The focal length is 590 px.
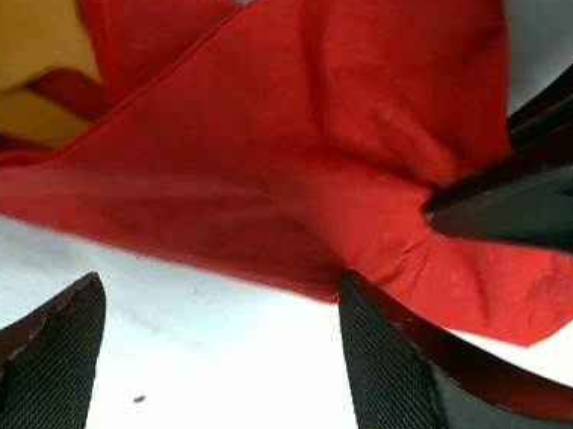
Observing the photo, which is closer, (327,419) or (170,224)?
(170,224)

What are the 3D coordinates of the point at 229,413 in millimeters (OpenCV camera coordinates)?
(-20, 69, 205)

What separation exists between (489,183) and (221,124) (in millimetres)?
59

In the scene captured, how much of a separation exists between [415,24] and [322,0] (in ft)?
0.069

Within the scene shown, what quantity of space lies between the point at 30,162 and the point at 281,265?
6.6cm

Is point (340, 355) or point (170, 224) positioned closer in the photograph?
point (170, 224)

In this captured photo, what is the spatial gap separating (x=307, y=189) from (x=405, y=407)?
0.058 meters

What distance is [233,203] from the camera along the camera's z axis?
140 mm

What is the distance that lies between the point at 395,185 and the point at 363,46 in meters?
0.035

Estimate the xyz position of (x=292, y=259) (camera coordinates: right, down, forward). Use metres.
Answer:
(0.001, 0.011, 0.152)

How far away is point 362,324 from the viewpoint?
12.7 cm

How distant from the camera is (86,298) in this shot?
0.418 feet

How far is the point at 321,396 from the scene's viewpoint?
207 mm

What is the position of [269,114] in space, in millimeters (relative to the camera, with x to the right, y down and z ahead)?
(-4, -22, 131)

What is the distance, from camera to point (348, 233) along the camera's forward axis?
0.149 metres

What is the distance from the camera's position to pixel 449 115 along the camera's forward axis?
0.138 m

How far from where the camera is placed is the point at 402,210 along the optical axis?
149mm

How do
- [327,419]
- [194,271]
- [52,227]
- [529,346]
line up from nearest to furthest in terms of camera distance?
[52,227], [194,271], [529,346], [327,419]

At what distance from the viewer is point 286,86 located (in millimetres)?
129

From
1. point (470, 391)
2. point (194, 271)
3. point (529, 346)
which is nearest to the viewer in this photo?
point (470, 391)

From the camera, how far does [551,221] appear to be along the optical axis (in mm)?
133

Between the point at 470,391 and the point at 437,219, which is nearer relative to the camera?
the point at 470,391

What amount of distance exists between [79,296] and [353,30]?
0.081m
